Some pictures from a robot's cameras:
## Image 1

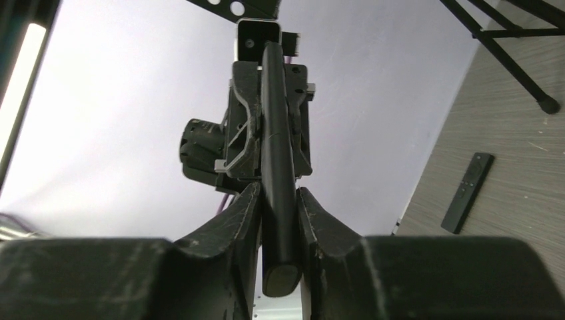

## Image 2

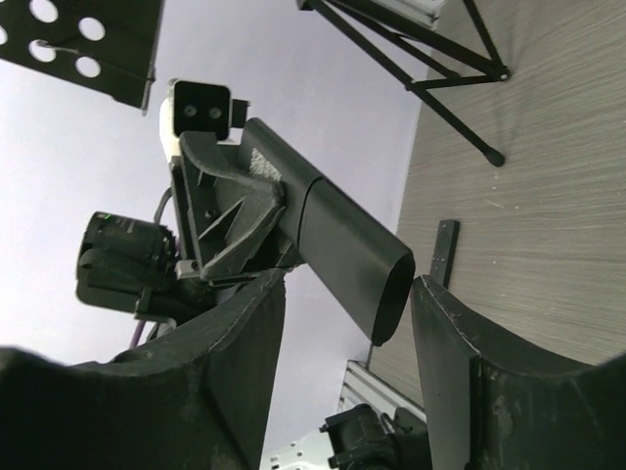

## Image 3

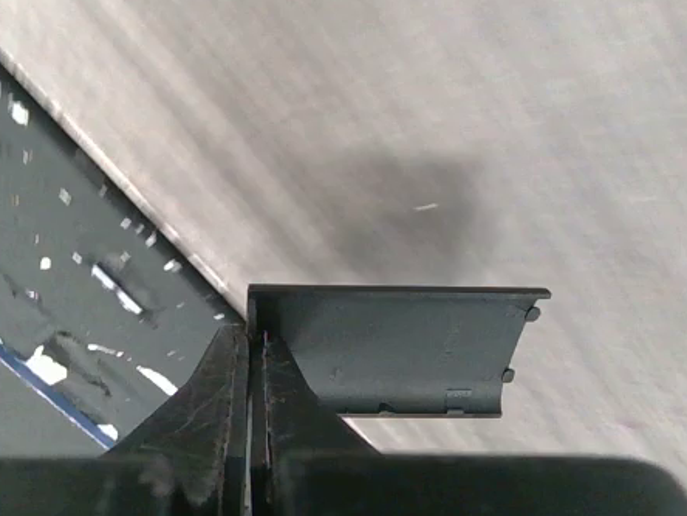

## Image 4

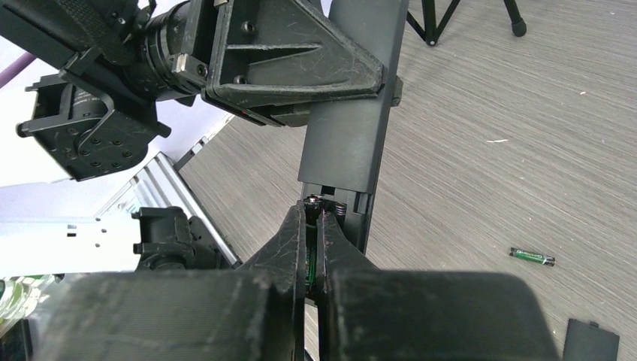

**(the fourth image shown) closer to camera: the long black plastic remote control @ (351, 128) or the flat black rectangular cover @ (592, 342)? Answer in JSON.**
{"answer": "long black plastic remote control"}

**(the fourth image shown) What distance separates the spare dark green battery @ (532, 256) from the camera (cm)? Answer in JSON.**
{"answer_cm": 36.0}

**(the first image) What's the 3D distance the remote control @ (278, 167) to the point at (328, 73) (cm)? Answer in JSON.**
{"answer_cm": 62.5}

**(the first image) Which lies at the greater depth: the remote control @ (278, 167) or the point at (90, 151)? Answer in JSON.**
{"answer": "point at (90, 151)"}

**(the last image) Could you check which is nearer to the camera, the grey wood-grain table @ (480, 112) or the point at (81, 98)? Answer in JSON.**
{"answer": "point at (81, 98)"}

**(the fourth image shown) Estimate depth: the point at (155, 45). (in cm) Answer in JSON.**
{"answer_cm": 20.5}

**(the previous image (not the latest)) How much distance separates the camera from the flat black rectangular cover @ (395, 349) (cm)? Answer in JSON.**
{"answer_cm": 14.5}

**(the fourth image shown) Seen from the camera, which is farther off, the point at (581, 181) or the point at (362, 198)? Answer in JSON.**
{"answer": "point at (581, 181)"}

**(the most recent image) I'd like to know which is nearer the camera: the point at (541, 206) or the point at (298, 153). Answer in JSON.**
{"answer": "point at (541, 206)"}

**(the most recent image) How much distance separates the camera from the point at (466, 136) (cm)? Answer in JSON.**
{"answer_cm": 45.7}

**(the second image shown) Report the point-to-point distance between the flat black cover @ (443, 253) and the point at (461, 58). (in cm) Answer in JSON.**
{"answer_cm": 26.5}

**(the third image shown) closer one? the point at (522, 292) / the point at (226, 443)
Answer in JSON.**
{"answer": "point at (226, 443)"}

